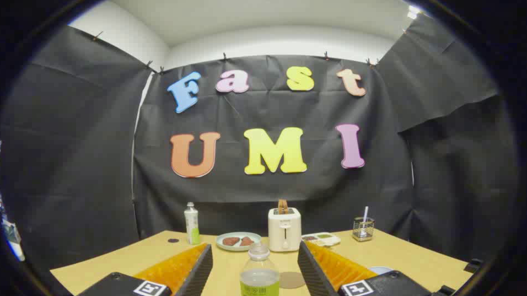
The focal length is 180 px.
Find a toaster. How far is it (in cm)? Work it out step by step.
Position in the image: (284, 229)
Opposite edges: (268, 230), (301, 228)
Size in pixels = sqrt((301 - 268)^2 + (230 - 228)^2) = 33 px
Real size ≈ 11.8 cm
Depth = focal length * real size / size in pixels = 180 * 11.8 / 33 = 64.4 cm
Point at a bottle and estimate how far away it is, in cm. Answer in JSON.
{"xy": [259, 286], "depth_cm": 19.4}
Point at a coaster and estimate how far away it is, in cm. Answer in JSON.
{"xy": [292, 280], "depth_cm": 38.0}
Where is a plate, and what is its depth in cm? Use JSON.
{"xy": [238, 240], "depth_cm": 70.9}
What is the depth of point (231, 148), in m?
0.936
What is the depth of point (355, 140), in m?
0.882
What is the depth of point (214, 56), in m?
1.036
